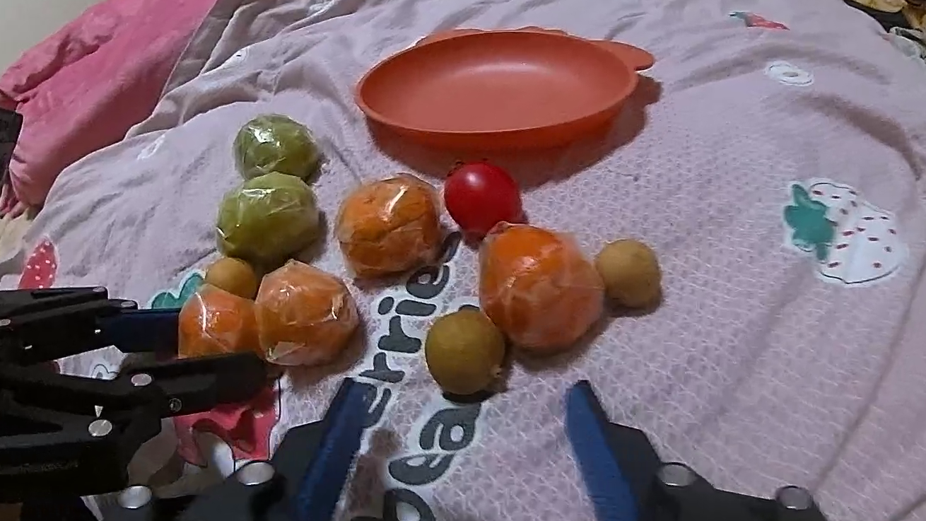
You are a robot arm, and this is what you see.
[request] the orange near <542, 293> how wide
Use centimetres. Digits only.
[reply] 3.9
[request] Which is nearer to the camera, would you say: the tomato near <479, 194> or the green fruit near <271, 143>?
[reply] tomato
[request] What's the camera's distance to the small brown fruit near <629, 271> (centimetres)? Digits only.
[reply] 13.4
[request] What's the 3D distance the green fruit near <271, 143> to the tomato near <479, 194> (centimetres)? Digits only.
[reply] 12.3
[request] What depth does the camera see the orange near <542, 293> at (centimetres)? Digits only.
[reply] 12.1
